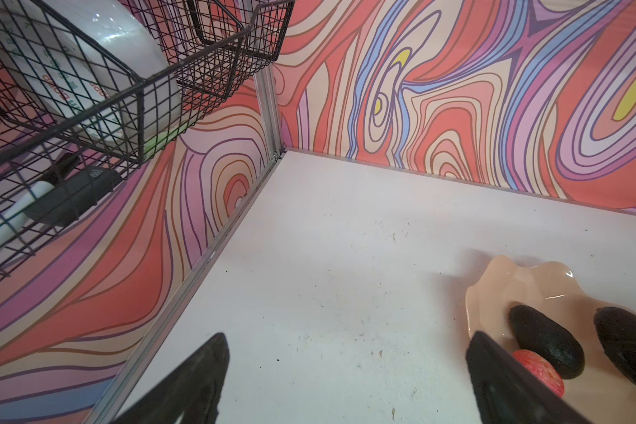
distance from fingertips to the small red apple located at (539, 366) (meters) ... 0.336
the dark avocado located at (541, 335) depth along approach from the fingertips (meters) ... 0.156
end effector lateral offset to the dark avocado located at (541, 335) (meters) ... right: 0.267
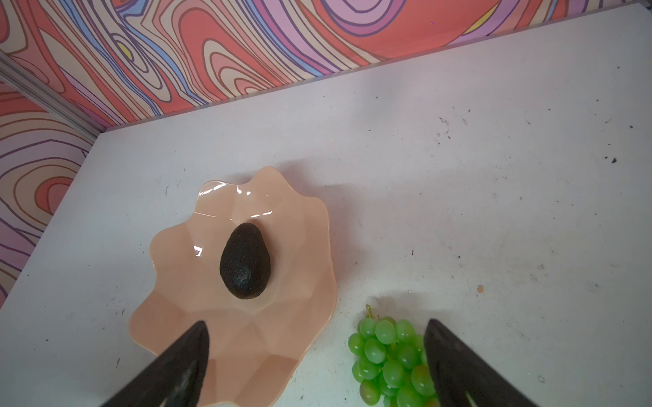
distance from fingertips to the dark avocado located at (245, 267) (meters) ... 0.196
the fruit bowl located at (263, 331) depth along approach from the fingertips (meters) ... 0.116
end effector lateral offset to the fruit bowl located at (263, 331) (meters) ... left: 0.058
